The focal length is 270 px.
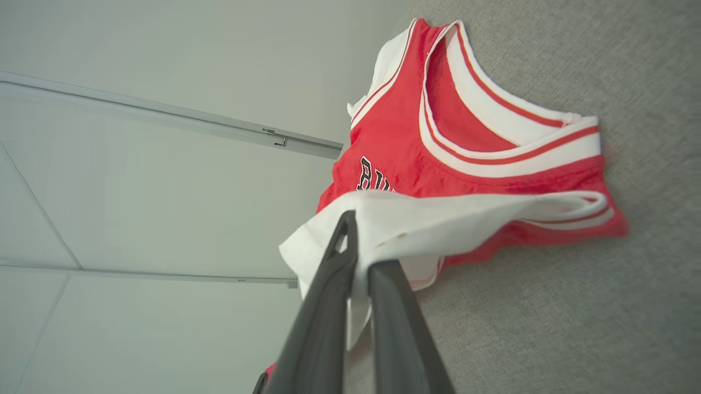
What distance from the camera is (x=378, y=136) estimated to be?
0.291 meters

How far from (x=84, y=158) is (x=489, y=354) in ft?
3.548

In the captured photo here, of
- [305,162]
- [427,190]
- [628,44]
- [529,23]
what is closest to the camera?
[628,44]

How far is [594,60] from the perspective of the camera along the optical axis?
0.123m

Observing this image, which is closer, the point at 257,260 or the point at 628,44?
the point at 628,44

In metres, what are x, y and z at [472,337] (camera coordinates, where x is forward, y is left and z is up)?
(0.183, -0.084, -0.097)

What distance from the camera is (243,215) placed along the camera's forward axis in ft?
3.400

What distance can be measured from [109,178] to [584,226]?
3.702 ft

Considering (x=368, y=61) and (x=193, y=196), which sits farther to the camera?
(x=193, y=196)

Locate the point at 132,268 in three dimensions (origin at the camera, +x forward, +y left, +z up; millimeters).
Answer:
(1202, 1002, -334)

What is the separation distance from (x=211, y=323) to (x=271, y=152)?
3.544ft

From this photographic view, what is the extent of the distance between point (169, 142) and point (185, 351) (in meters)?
1.177

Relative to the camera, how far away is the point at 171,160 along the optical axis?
0.812m

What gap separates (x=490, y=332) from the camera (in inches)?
6.70

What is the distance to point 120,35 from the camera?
22.06 inches

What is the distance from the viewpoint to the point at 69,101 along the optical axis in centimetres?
64.2

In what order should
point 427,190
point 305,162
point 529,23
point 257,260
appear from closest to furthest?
1. point 529,23
2. point 427,190
3. point 305,162
4. point 257,260

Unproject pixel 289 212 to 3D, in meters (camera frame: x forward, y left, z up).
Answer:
(1.059, 0.239, -0.063)

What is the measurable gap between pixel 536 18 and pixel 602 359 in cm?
18.1

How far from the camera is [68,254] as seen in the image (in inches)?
42.52

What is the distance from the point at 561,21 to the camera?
0.136m

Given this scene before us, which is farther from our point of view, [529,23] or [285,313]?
[285,313]

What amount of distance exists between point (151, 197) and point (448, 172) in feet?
3.403
